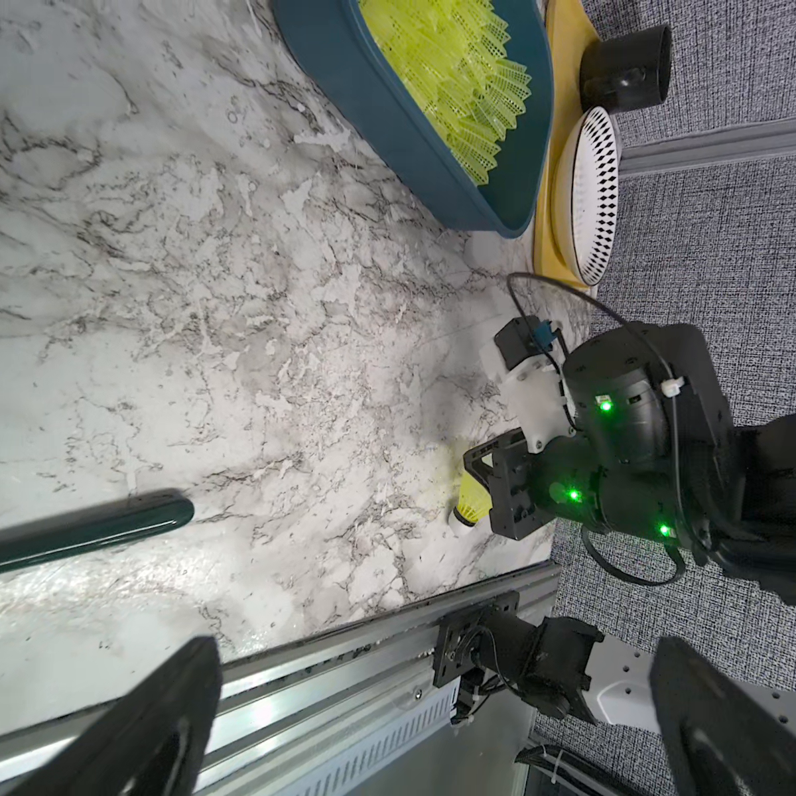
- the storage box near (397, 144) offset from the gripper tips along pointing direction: 26cm.
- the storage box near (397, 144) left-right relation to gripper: Left.
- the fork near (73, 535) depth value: 19cm.
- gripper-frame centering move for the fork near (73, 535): Left: 15cm, down: 4cm.
